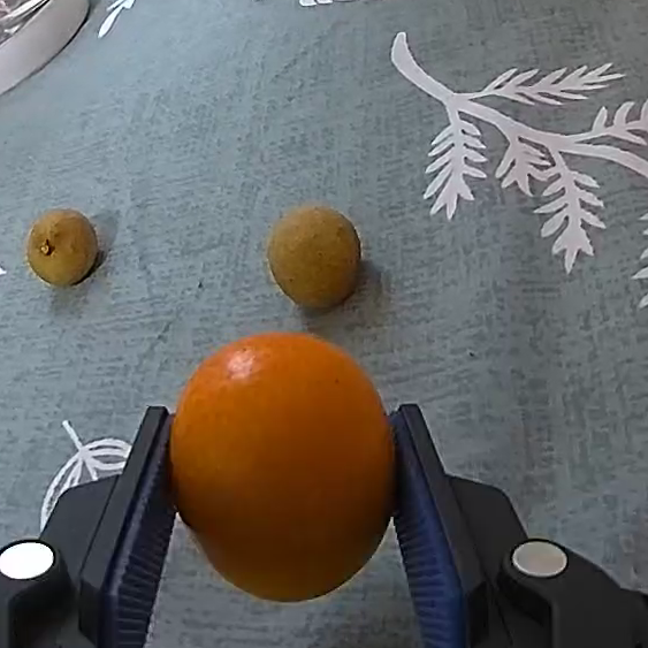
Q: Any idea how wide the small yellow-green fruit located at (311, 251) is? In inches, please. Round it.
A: 1 in
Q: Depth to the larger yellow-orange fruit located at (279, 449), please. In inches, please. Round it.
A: 4 in
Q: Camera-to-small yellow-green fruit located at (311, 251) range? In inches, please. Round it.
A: 7 in
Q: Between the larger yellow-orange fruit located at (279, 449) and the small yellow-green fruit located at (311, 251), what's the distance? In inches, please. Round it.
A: 4 in
